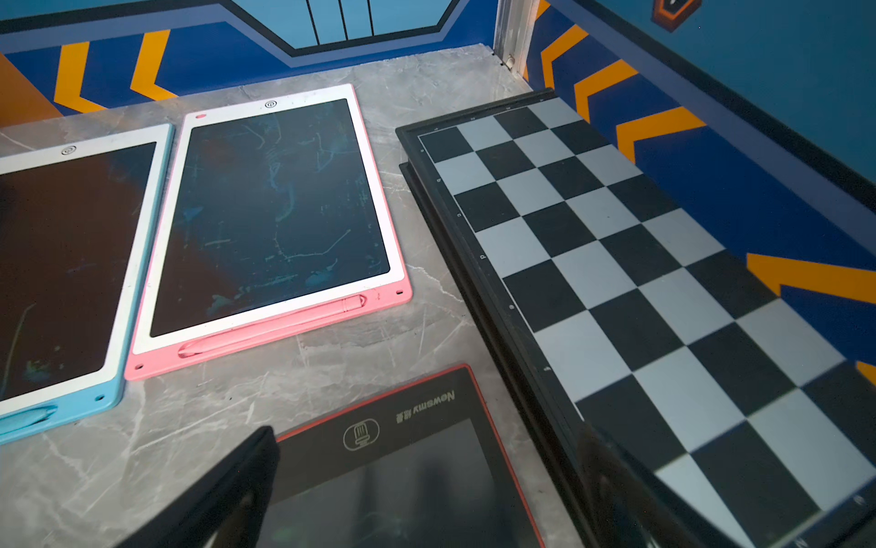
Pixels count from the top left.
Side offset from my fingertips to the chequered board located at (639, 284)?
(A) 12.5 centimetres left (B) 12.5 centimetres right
(B) 12.5 centimetres right
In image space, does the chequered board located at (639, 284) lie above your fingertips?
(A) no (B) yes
(B) yes
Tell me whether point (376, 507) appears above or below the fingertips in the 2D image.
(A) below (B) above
(A) below
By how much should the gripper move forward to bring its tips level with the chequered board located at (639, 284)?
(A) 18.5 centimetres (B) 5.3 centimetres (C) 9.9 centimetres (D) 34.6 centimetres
(C) 9.9 centimetres
